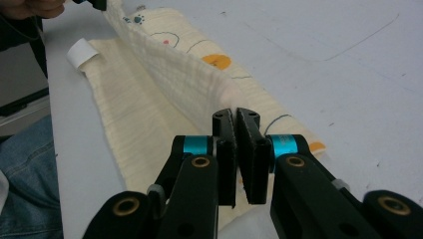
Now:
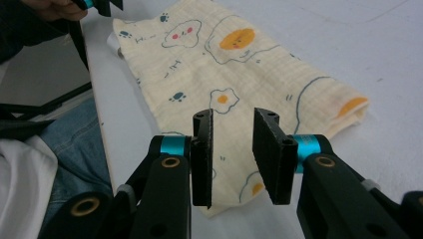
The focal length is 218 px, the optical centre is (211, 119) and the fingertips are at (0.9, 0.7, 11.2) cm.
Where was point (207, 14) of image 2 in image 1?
[185, 32]
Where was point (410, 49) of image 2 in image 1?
[359, 94]
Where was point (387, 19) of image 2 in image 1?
[342, 60]
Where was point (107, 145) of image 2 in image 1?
[60, 180]
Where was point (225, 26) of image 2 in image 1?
[202, 48]
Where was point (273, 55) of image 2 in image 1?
[246, 84]
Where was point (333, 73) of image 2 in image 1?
[292, 113]
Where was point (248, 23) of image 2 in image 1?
[224, 51]
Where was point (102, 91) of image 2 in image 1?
[58, 116]
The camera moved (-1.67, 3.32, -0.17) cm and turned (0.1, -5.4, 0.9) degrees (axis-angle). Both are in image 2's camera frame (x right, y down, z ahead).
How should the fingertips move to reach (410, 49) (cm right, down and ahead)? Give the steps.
Same point in image 1: (359, 94)
Lens distortion: small
Without the rotation = (359, 94) rotated by (-0.1, 5.4, -0.9) degrees = (391, 90)
Disparity in y = 90 - 49 = 41 px
Pixels from centre = 90 - 119 = -29 px
Depth = (focal length * move down - pixels from centre * move ahead) / disparity = (218 * 3.32 - (-29) * (-0.17)) / 41 = (723.76 - 4.93) / 41 = 718.83 / 41 = 17.5 cm
Right of the camera ≈ 16.2 cm
Down from the camera ≈ -5.7 cm
From the fingertips = (right, down, depth) - fingertips = (16.2, -5.7, 17.5) - (0.9, 0.7, 11.2) = (15.3, -6.4, 6.3) cm
Between the fingers? no
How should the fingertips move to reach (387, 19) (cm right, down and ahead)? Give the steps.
Same point in image 1: (342, 60)
Lens distortion: small
Without the rotation = (342, 60) rotated by (-0.1, 5.4, -0.9) degrees = (371, 54)
Disparity in y = 54 - 19 = 35 px
Pixels from centre = 54 - 119 = -65 px
Depth = (focal length * move down - pixels from centre * move ahead) / disparity = (218 * 3.32 - (-65) * (-0.17)) / 35 = (723.76 - 11.05) / 35 = 712.71 / 35 = 20.4 cm
Right of the camera ≈ 16.7 cm
Down from the camera ≈ -9.5 cm
From the fingertips = (right, down, depth) - fingertips = (16.7, -9.5, 20.4) - (0.9, 0.7, 11.2) = (15.8, -10.2, 9.2) cm
Between the fingers? no
